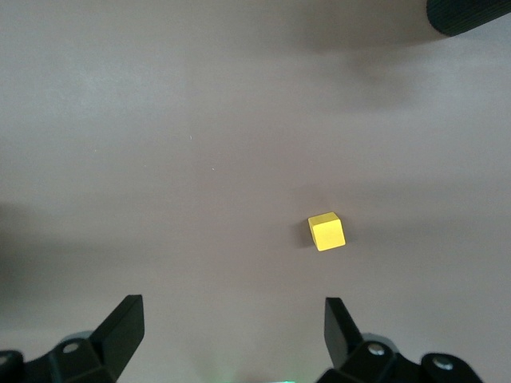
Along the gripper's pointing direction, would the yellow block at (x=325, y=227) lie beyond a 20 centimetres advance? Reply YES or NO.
YES.
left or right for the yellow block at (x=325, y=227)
Right.
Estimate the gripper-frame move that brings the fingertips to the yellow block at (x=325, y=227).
Right: 12.9 centimetres / down: 4.0 centimetres / forward: 35.7 centimetres.
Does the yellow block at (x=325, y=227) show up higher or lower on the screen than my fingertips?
Higher.
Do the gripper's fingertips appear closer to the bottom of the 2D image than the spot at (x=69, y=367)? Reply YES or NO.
NO.
